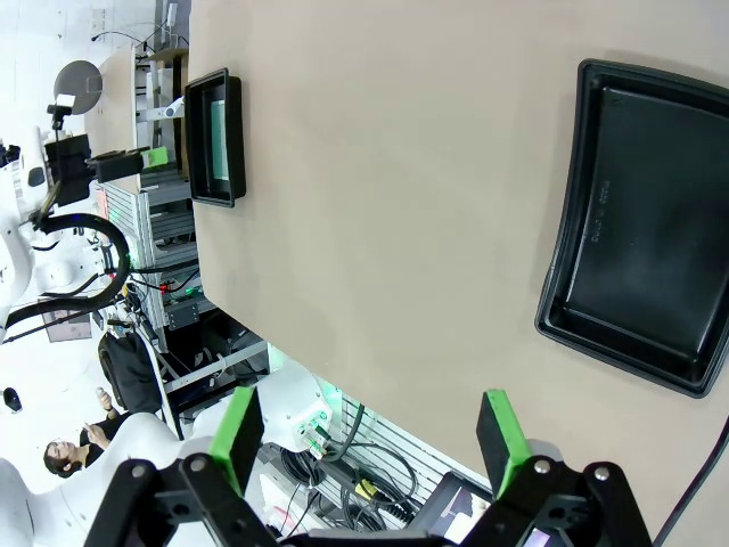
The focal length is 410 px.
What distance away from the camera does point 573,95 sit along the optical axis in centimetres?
23.3

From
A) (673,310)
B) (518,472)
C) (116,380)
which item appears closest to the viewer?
(518,472)

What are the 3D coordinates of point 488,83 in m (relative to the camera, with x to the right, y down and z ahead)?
(0.095, -0.154, 0.274)

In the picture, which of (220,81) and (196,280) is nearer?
(220,81)

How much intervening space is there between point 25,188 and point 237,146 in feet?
0.945

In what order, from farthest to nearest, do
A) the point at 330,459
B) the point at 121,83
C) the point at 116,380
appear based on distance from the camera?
the point at 116,380 → the point at 121,83 → the point at 330,459

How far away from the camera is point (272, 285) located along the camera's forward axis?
21.93 inches

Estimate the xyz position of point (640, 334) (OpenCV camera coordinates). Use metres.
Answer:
(0.199, 0.035, 0.243)

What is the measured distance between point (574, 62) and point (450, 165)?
0.133m

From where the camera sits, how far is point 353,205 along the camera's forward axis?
1.341ft

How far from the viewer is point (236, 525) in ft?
0.245

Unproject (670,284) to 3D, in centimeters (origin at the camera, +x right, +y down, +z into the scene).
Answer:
(20.8, -0.1, 22.0)

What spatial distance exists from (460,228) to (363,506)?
0.738 m

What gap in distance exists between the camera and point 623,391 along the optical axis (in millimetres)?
262

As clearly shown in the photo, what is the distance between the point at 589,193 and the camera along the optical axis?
0.243 metres

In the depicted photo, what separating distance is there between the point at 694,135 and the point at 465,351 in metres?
0.265

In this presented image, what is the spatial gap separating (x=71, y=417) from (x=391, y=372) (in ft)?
10.352

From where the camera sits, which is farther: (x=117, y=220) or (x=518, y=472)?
(x=117, y=220)

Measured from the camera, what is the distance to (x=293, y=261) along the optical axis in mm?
508

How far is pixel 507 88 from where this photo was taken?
264 millimetres

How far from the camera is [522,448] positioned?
4.00 inches

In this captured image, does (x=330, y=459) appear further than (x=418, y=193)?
Yes

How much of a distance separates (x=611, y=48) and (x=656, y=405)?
10.21 inches
